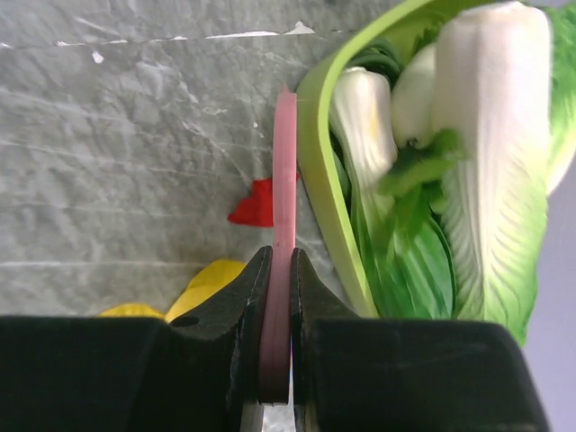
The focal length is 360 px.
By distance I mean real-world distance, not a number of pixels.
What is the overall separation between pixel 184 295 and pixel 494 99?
0.264 metres

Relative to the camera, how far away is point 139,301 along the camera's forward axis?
27.9cm

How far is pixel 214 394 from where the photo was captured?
0.054 m

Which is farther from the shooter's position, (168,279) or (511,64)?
(168,279)

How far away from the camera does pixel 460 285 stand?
294 mm

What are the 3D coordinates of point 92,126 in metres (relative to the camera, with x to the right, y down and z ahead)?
(-0.134, -0.058, 0.232)

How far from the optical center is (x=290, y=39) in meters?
0.297

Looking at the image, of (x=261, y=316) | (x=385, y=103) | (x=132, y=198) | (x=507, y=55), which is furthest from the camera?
(x=385, y=103)

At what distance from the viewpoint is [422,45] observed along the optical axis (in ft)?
1.180

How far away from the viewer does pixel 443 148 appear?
24.3 cm

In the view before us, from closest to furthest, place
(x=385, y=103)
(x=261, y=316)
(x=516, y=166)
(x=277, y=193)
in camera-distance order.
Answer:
1. (x=261, y=316)
2. (x=277, y=193)
3. (x=516, y=166)
4. (x=385, y=103)

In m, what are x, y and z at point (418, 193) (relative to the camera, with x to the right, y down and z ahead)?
(0.089, -0.014, 0.252)

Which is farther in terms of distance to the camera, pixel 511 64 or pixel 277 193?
pixel 511 64

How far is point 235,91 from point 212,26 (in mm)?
48

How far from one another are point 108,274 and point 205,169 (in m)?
0.107

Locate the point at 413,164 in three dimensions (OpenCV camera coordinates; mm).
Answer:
(85, -36, 254)

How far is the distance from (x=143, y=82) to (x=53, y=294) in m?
0.160

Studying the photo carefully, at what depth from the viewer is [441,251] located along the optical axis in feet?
0.903

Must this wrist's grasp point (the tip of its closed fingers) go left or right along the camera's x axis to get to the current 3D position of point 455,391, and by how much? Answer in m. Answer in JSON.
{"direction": "right", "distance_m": 0.019}

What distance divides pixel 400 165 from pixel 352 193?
4.9 cm

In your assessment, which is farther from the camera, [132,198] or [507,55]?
[132,198]

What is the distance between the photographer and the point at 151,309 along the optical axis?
0.286 m

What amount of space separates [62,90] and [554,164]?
379 millimetres

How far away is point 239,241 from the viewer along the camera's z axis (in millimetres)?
318

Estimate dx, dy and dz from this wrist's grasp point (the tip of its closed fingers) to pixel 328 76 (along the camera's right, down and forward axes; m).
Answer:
(0.027, -0.110, 0.084)

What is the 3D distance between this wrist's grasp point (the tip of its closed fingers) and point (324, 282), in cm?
25.3

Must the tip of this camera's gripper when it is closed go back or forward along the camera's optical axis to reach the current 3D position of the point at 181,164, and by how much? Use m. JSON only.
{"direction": "forward", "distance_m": 0.122}
